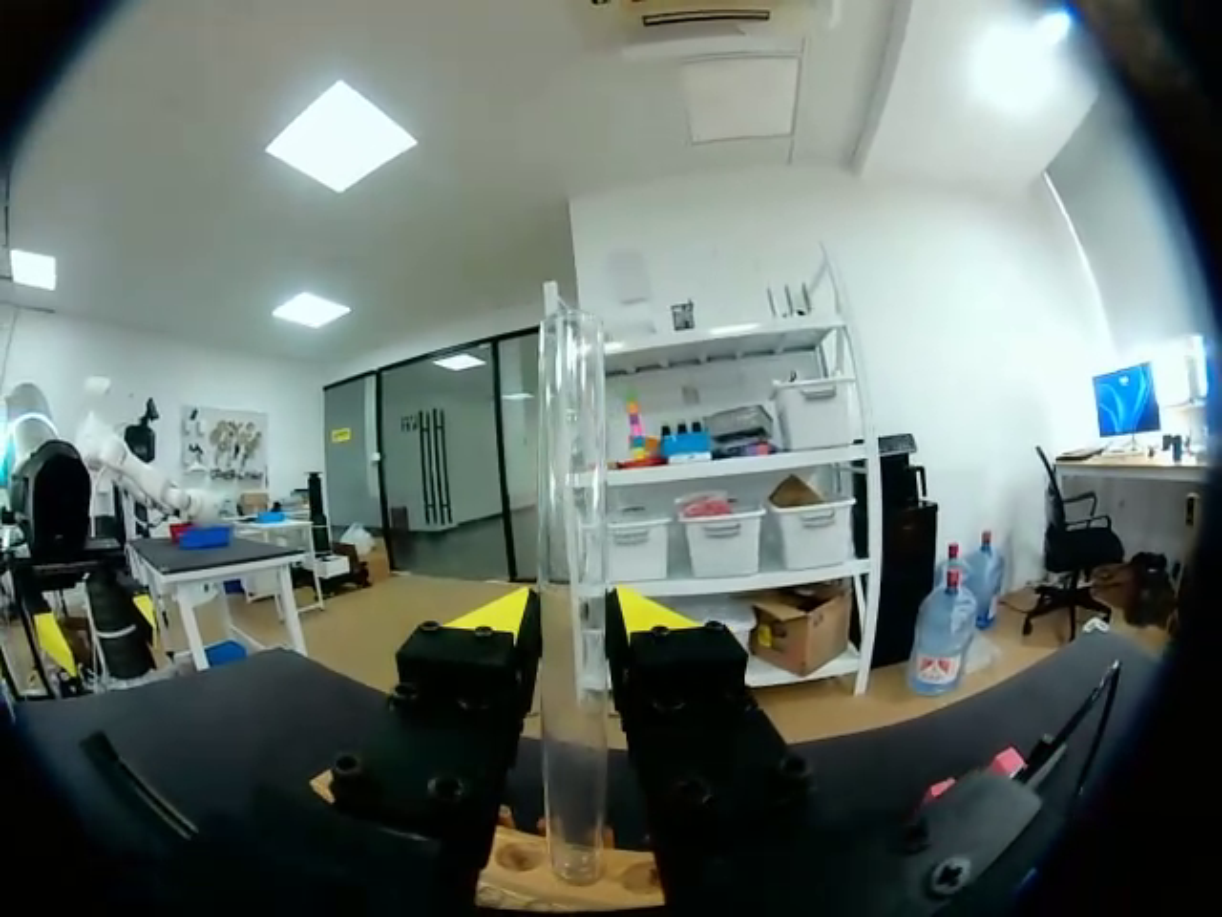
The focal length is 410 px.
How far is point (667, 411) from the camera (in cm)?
189.1
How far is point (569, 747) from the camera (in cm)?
8.0
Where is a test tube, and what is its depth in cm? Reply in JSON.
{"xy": [562, 373], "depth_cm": 10.2}
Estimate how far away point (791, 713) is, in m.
1.118
